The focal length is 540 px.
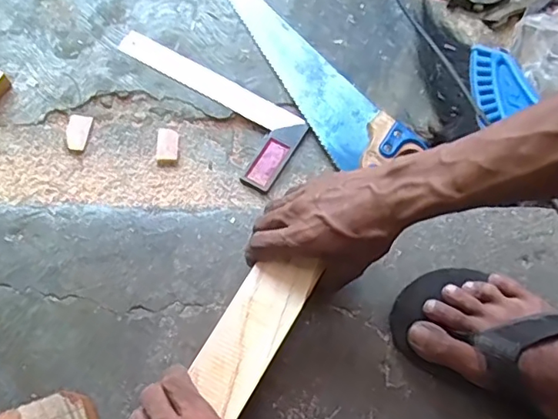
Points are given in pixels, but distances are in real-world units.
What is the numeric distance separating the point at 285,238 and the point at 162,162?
1.024 ft

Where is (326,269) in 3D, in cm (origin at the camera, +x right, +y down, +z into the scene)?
(4.2, 5.4, 48.6)

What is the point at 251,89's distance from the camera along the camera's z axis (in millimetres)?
771

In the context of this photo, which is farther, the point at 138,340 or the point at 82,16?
the point at 82,16

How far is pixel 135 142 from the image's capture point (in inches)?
28.70

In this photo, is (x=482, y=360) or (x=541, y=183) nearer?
(x=541, y=183)

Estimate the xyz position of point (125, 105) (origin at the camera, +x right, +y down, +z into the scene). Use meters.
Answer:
(-0.216, -0.145, 0.750)

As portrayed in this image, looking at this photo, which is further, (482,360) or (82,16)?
(82,16)

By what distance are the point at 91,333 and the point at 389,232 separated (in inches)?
11.57

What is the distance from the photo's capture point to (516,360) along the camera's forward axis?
0.480m

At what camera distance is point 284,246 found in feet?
1.508

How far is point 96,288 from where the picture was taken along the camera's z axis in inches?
20.56

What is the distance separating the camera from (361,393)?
51.5 centimetres

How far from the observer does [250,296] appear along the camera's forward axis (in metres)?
0.480

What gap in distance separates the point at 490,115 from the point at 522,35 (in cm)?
14.6

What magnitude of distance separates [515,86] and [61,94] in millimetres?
613

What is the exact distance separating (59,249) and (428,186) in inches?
14.07

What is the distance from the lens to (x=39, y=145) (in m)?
0.714

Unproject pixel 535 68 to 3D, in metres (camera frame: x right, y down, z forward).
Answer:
(0.334, -0.184, 0.722)

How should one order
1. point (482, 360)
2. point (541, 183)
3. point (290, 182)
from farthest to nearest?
1. point (290, 182)
2. point (482, 360)
3. point (541, 183)

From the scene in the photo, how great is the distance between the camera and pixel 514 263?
0.572 metres

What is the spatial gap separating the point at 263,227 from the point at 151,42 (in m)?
0.429

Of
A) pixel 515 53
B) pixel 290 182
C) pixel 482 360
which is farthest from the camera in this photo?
pixel 515 53
